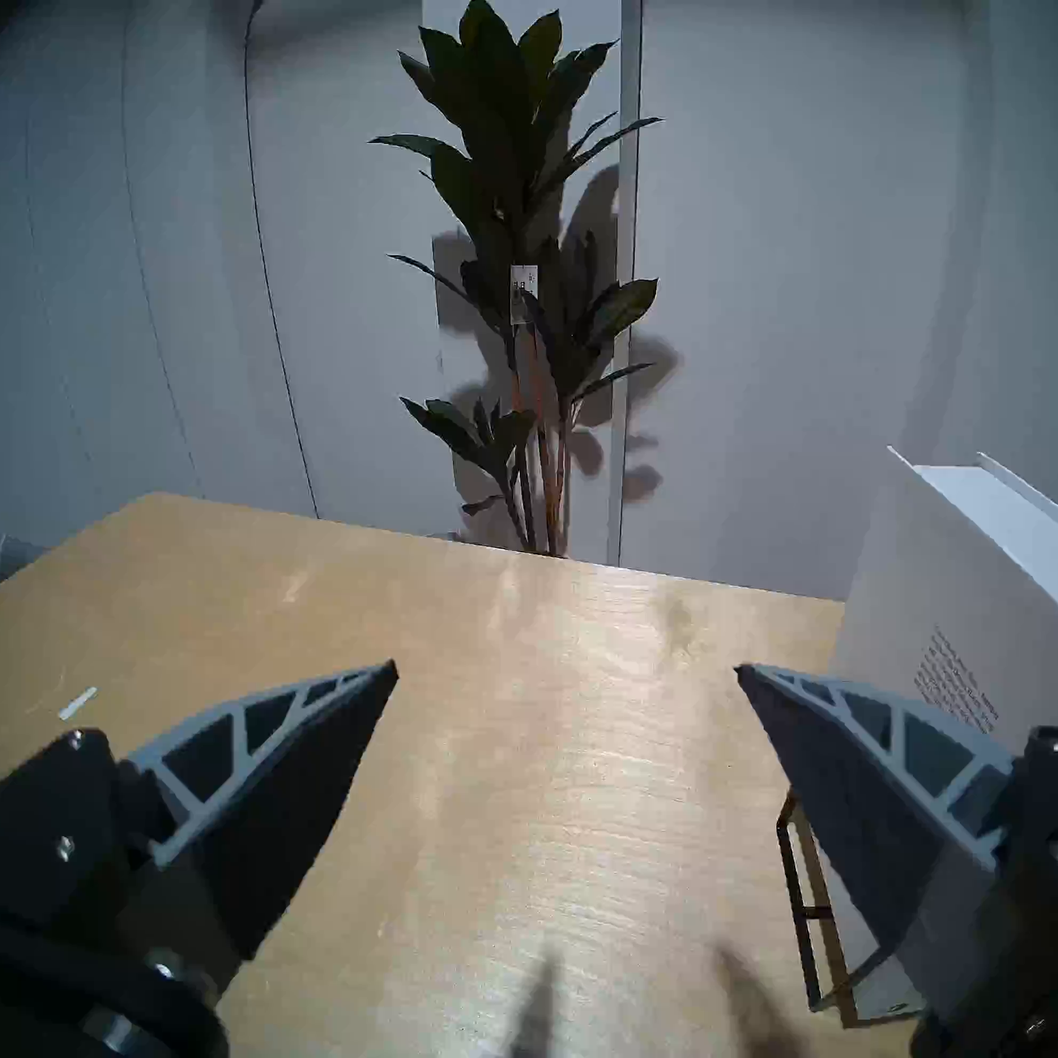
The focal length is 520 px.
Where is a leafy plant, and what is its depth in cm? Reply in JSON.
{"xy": [510, 93], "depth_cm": 83.1}
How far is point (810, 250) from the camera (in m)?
1.212
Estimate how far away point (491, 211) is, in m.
1.028
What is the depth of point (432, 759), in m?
0.371
